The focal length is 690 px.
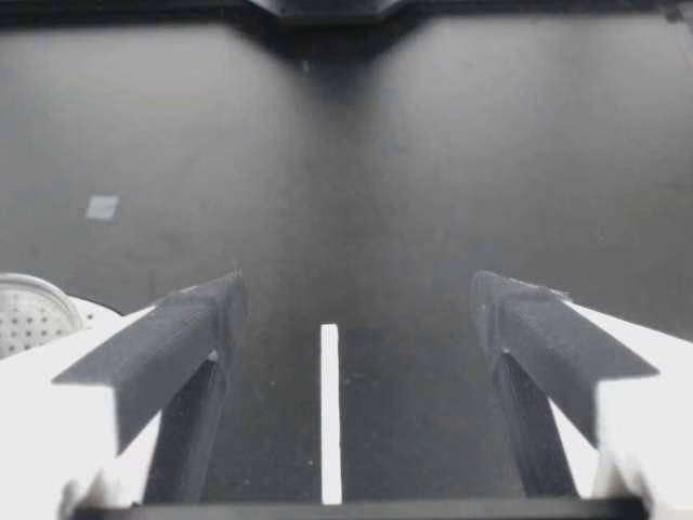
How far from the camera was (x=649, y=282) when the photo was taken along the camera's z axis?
1.459ft

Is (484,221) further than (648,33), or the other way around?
(648,33)

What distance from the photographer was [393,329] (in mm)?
426

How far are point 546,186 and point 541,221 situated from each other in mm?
32

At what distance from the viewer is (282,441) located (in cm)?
38.5

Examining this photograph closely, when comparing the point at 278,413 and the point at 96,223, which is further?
the point at 96,223

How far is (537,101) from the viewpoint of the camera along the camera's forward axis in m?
0.54

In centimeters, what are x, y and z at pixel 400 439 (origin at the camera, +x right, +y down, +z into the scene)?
(1.8, 10.2, 38.5)

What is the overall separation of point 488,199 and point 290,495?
24.1cm

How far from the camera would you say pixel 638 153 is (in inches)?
20.11

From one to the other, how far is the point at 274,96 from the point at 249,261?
16.0 centimetres

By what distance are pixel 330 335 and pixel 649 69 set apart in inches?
13.86

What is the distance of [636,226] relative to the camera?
471mm

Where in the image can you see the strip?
(330, 412)

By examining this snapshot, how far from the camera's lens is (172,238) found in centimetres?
46.7

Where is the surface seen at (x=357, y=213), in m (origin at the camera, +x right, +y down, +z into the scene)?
(-0.007, -0.029, 0.480)

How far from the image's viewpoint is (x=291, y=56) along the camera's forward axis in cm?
57.5

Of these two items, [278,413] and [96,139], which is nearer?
[278,413]
